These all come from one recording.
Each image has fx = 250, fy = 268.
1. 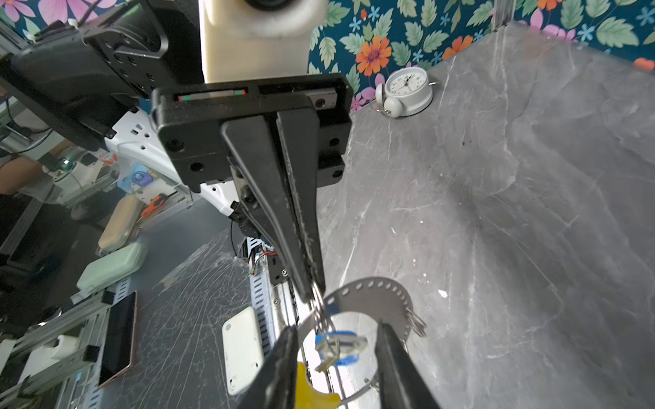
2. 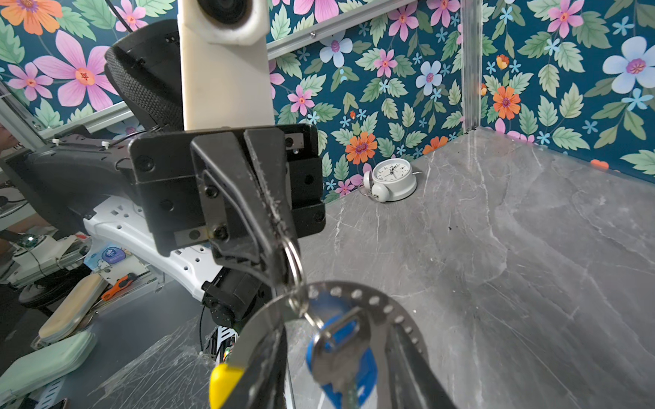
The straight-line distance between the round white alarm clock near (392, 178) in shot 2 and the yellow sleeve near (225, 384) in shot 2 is 60.2 centimetres.
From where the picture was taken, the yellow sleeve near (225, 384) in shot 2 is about 6.7 centimetres away.
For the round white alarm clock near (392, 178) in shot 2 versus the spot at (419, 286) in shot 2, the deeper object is the round white alarm clock near (392, 178) in shot 2.
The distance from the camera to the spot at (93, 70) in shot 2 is 50.1 centimetres.
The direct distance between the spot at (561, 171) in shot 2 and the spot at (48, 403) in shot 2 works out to 113.3 centimetres.
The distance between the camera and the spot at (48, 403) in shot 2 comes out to 52.7 centimetres.
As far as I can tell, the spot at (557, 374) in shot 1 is 29.4 centimetres from the camera.
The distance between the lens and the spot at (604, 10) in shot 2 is 42.0 centimetres.
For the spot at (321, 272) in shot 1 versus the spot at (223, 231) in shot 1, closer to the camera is the spot at (321, 272) in shot 1.
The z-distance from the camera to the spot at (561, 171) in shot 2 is 53.2 centimetres.
